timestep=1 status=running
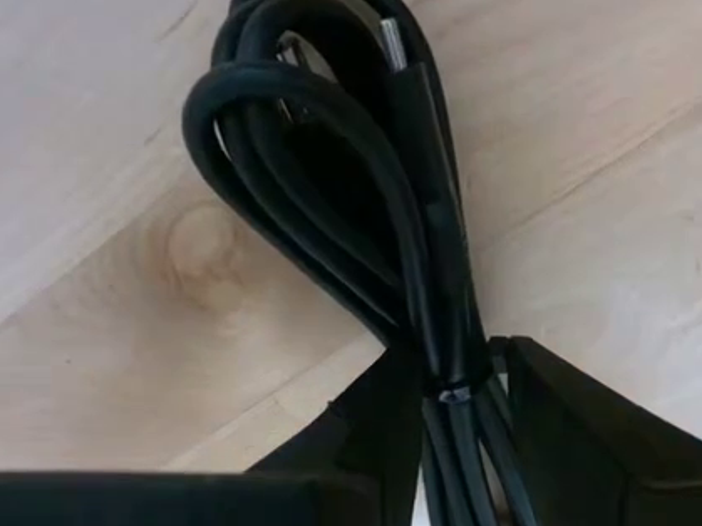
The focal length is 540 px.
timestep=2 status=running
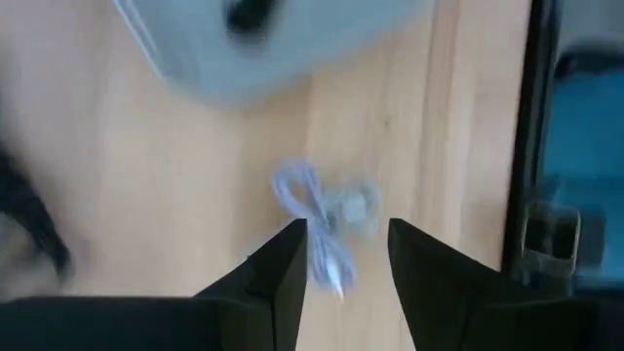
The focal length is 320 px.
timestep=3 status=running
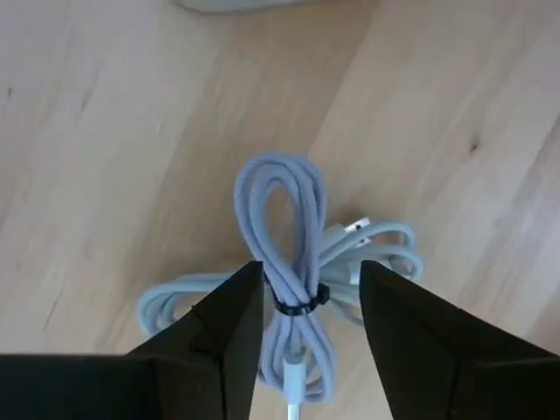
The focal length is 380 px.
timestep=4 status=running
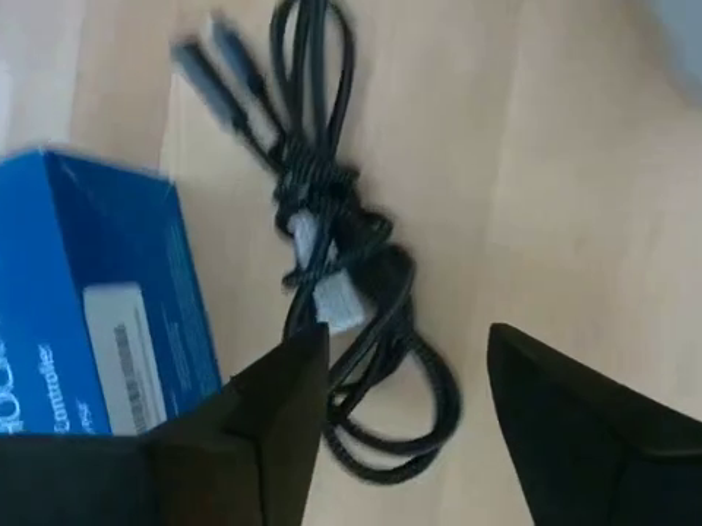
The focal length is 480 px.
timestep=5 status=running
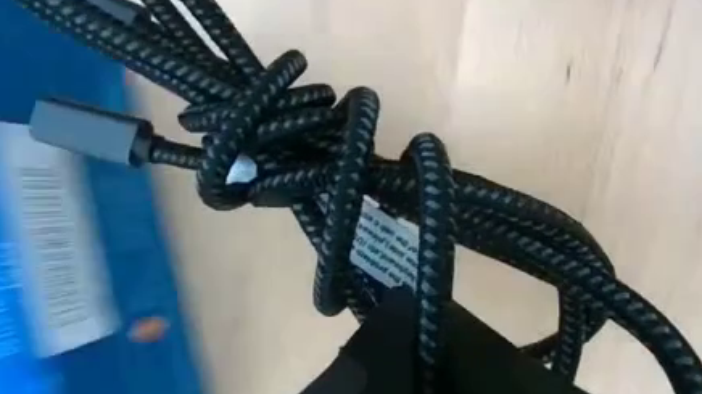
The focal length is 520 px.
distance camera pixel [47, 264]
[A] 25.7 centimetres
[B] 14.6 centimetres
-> [B]
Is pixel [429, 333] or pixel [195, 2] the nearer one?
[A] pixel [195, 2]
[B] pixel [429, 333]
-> [B]
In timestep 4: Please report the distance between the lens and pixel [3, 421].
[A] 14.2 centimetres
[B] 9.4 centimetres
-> [A]
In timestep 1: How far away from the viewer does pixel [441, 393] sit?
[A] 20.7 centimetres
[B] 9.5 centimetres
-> [B]
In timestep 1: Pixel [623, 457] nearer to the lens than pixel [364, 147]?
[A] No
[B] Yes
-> [B]
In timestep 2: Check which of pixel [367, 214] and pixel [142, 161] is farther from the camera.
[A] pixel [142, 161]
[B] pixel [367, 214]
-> [B]
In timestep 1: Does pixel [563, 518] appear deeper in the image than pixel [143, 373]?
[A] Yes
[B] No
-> [B]
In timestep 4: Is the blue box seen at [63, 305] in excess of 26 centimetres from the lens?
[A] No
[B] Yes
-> [A]
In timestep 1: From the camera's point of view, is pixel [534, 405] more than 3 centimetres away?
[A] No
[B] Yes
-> [B]
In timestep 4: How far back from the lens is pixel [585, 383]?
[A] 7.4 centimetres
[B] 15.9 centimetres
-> [A]
